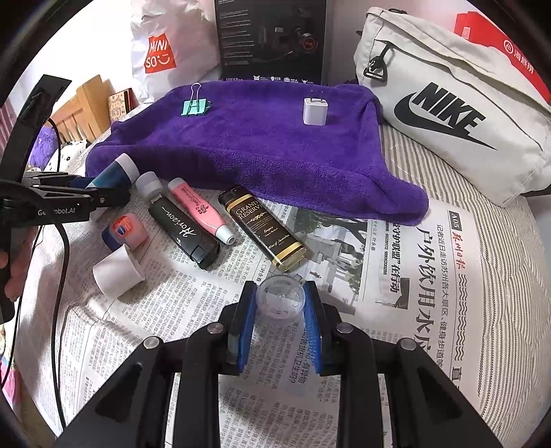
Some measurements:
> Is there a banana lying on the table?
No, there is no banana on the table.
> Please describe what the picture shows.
The picture shows a table covered with newspaper, on which a folded purple cloth, several small tubes and cylinders, and a white bag rest, while black gripper jaws hold a clear round object in the foreground.
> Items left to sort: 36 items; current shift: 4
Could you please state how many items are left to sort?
There are 36 items left to sort.
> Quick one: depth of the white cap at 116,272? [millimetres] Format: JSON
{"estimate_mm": 108}
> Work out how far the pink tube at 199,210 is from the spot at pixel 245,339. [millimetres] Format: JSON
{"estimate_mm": 108}
